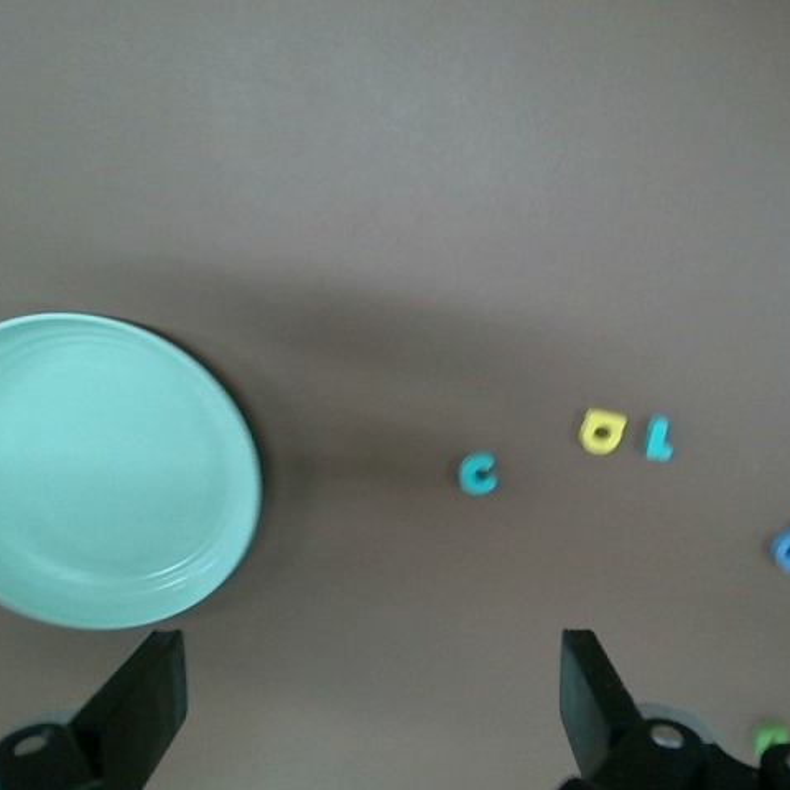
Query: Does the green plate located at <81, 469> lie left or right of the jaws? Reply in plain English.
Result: Left.
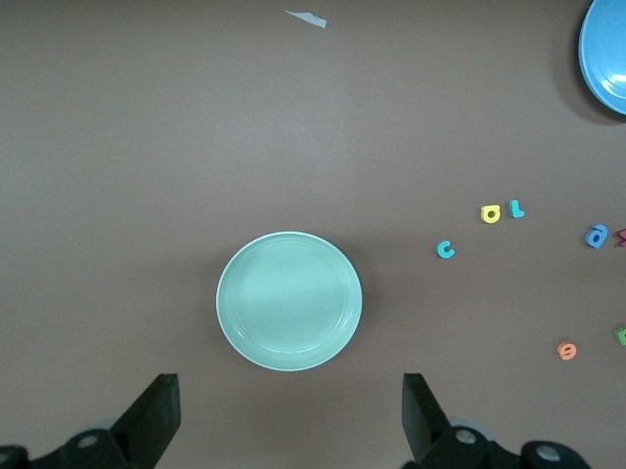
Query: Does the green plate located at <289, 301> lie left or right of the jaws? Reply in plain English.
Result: Left.
